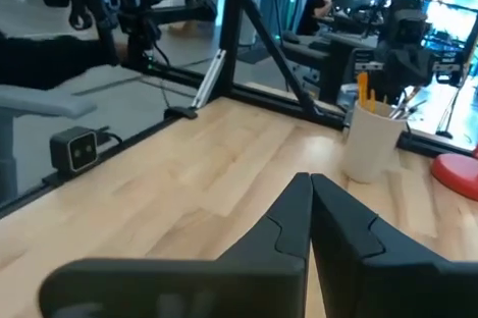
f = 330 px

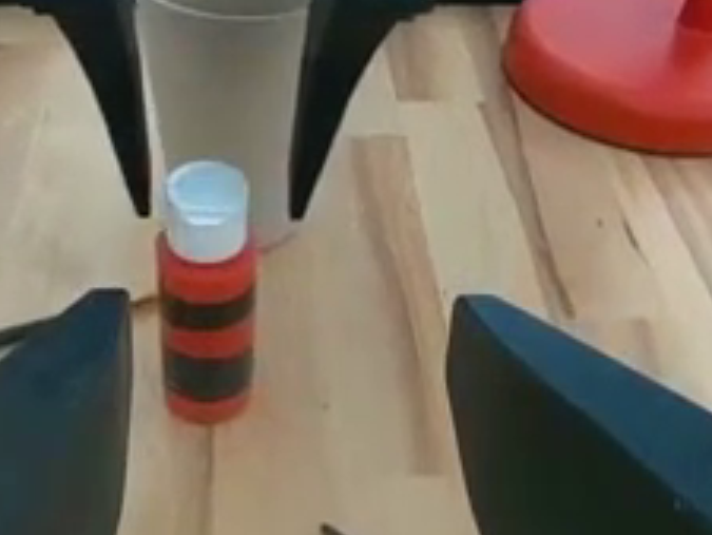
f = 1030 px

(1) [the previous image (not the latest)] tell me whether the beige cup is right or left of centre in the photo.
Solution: right
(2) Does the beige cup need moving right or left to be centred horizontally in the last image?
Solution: right
